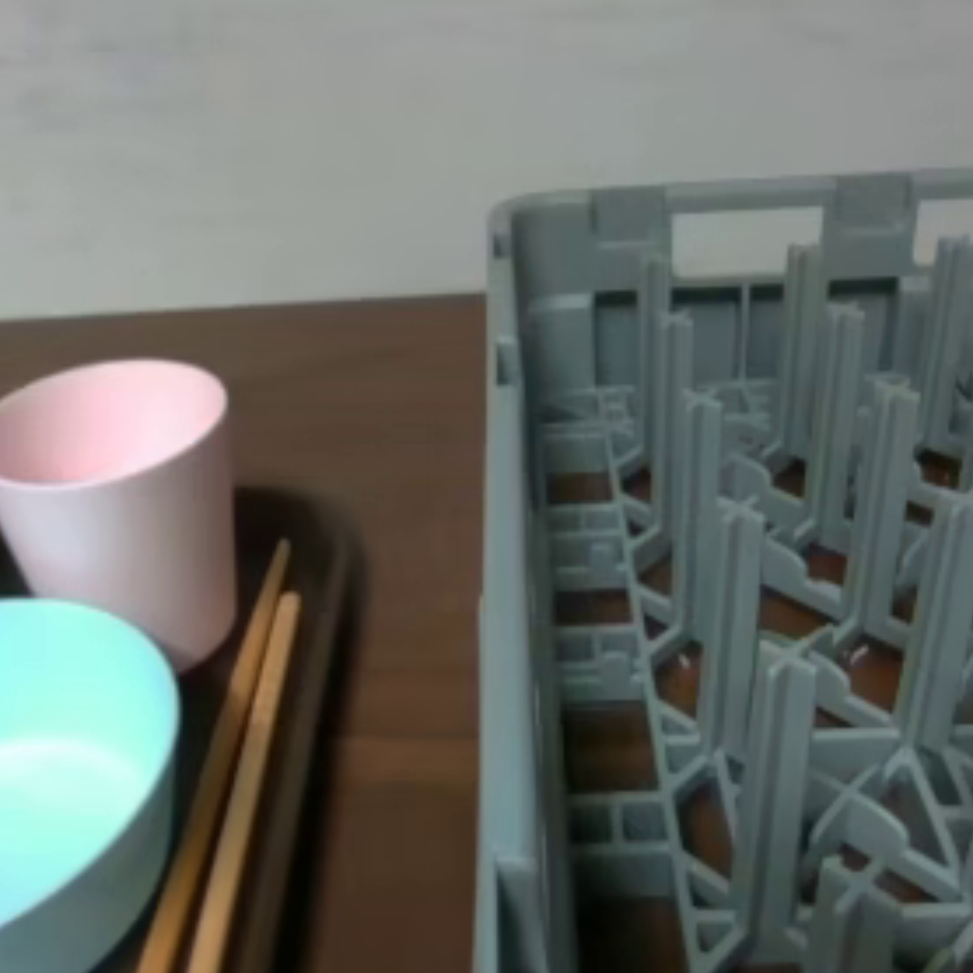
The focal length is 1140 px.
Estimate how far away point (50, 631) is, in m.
0.33
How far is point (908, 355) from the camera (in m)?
0.45
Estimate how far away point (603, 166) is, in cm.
59.0
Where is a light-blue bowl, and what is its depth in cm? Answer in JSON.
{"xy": [1, 701], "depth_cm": 33.5}
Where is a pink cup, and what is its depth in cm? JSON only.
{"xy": [103, 442], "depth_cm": 37.6}
